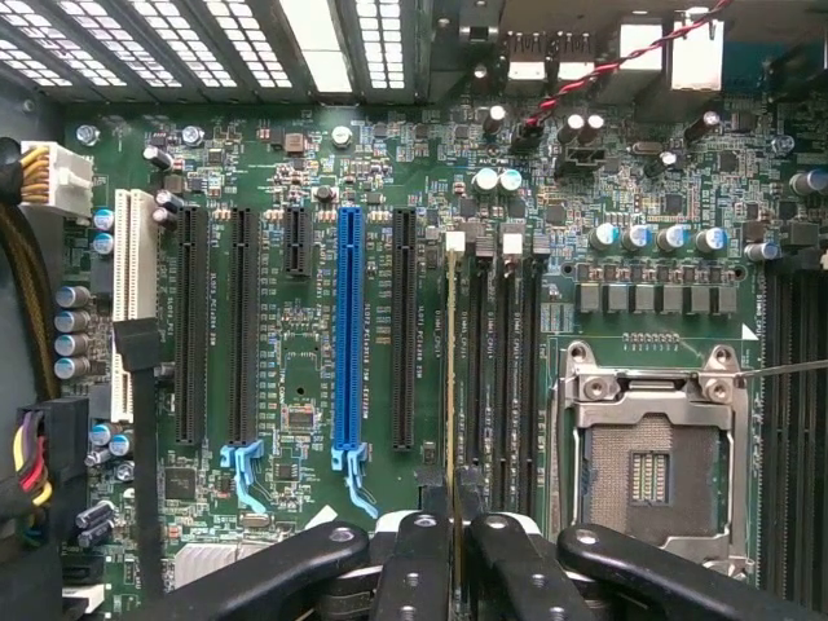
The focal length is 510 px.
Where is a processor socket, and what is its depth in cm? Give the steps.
Position in the image: (648, 472)
Edges: (573, 458), (747, 458)
Size in the image = 747 - 573 = 174 px
Real size ~ 6.7 cm
Distance from the camera = focal length * real size / size in the image = 510 * 6.7 / 174 = 19.6 cm
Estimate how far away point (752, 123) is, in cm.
19.5
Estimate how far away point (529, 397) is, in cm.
19.5
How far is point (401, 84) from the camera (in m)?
0.183
